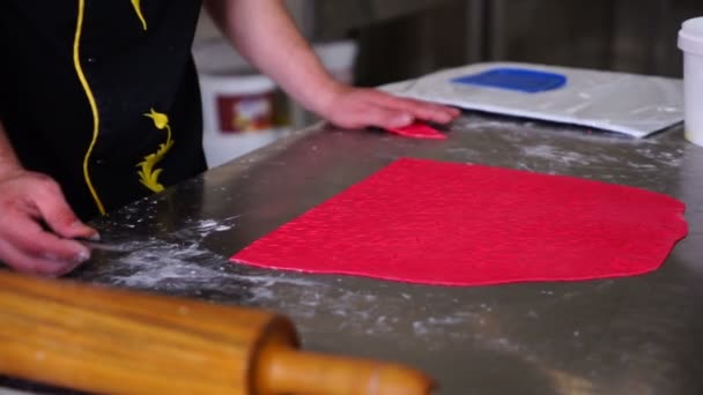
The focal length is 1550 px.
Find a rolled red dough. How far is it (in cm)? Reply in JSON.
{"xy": [478, 228], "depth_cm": 163.7}
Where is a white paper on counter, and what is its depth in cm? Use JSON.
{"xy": [565, 102], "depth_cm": 204.9}
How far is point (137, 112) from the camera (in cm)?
186.4
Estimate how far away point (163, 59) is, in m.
1.89
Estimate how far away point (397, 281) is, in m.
1.52
